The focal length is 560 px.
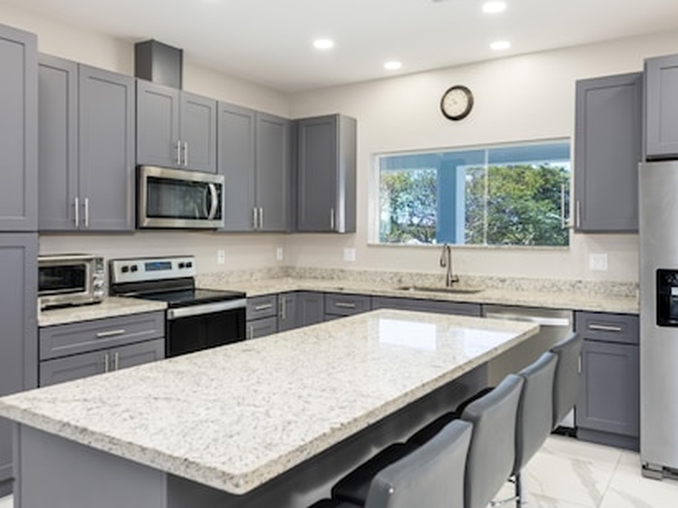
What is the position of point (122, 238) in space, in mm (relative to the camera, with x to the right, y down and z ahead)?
(-1563, -116, 4042)

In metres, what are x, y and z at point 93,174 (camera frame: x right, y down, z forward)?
(-1.55, -0.51, 3.51)

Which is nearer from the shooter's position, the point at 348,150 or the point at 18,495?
the point at 18,495

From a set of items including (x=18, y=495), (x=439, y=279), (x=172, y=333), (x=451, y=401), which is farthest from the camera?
(x=439, y=279)

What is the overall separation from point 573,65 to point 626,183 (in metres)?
1.05

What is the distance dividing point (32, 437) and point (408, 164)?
407cm

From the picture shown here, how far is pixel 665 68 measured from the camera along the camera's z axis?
3228mm

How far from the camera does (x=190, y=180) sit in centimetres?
408

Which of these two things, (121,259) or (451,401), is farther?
(121,259)

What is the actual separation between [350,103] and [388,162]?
0.68 metres

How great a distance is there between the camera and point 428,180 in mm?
4918

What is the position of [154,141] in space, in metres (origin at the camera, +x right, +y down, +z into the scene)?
(-1.28, -0.79, 3.87)

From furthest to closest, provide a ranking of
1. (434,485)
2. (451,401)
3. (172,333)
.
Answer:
1. (172,333)
2. (451,401)
3. (434,485)

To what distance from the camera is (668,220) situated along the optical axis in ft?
10.0

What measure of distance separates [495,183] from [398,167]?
0.94 m

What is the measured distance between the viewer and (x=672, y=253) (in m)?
3.05

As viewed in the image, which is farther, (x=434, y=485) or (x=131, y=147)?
(x=131, y=147)

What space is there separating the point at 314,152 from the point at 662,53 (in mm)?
2800

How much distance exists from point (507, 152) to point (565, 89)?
2.08ft

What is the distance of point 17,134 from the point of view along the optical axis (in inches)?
114

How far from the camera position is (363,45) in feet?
13.4

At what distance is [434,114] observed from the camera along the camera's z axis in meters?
4.74

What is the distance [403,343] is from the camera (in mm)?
2190
